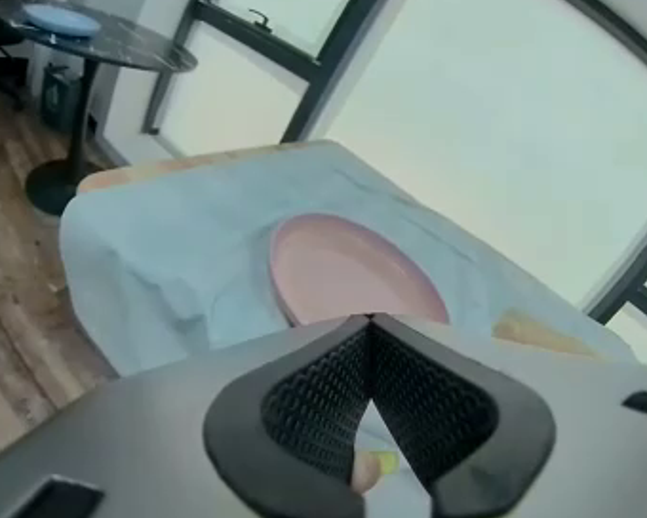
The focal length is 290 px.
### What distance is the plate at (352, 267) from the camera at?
~15.9 inches

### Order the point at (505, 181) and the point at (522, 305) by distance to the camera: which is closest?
the point at (522, 305)

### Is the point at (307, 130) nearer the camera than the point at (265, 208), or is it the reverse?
the point at (265, 208)

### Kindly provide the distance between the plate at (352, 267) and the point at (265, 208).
~5.9 inches

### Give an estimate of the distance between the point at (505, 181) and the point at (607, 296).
~28.7 inches

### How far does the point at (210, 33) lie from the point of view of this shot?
~46.7 inches

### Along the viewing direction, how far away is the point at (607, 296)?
~37.3 inches

